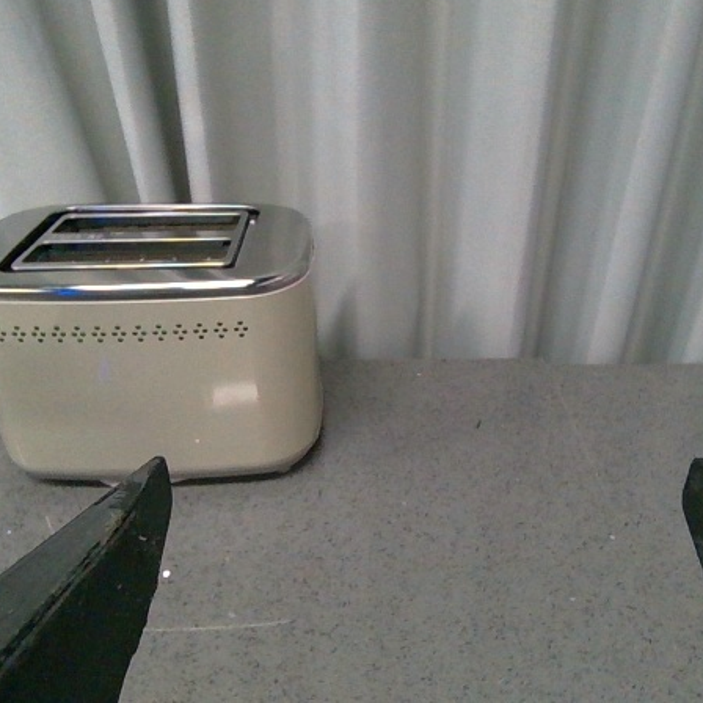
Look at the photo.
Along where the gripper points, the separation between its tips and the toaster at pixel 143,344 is 11 in.
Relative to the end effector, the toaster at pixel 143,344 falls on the left.
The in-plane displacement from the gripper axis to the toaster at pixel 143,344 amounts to 6 in to the left and 6 in down.
